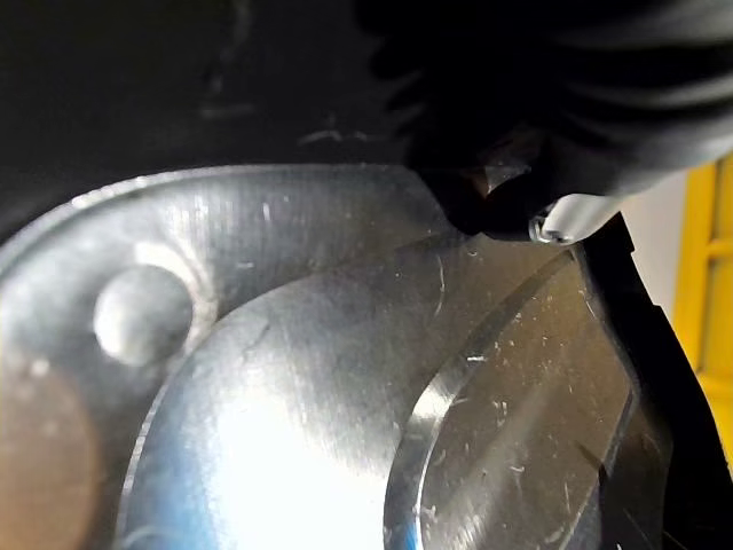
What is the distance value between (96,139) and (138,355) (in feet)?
0.168

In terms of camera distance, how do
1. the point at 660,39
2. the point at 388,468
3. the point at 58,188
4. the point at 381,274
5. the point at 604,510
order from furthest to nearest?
the point at 604,510 → the point at 381,274 → the point at 388,468 → the point at 58,188 → the point at 660,39

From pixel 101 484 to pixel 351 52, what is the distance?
0.400 feet

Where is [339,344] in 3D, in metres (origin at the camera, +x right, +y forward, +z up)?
(-0.012, 0.108, -0.019)

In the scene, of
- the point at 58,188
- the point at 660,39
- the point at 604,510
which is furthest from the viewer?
the point at 604,510

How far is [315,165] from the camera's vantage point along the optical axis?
4.63 inches

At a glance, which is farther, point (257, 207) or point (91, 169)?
point (257, 207)

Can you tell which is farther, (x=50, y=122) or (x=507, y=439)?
(x=507, y=439)

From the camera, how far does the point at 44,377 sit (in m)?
0.084

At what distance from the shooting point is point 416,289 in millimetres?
138

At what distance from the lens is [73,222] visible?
85mm

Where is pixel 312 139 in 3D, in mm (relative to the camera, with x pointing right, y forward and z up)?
(-20, 106, 44)

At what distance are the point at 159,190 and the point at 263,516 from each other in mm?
84

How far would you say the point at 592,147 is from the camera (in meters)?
0.079

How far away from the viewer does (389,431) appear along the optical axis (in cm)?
10.2

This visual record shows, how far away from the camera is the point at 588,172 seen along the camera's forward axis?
0.084 meters

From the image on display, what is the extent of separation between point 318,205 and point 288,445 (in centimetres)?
7.6

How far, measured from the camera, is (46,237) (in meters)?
0.082

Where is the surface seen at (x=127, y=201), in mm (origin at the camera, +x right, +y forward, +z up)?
(-62, 86, 20)

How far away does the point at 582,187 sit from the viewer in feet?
0.280

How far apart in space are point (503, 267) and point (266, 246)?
3.58 inches

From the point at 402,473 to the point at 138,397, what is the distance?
7.6 centimetres
